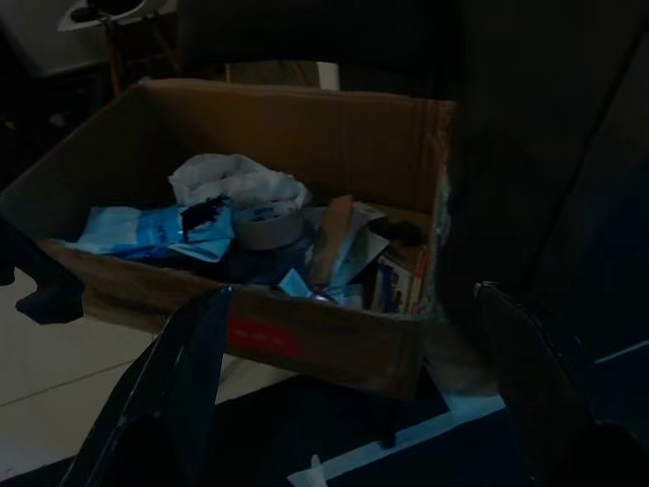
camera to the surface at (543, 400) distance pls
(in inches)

3.0 in

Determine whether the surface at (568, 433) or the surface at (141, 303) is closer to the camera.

The surface at (568, 433)

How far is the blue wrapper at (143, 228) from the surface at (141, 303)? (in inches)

4.2 in

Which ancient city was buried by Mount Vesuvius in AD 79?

Pompeii was buried by the eruption of Mount Vesuvius in AD 79.

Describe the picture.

A dim view from a gripper shows an open cardboard box holding a blue-and-white packet, a crumpled white bag, a roll of tape and other odds and ends.

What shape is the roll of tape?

Round, like a ring

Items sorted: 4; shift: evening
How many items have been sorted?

4 items have been sorted.

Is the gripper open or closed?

The gripper is open.

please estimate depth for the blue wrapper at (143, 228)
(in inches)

20.5 in

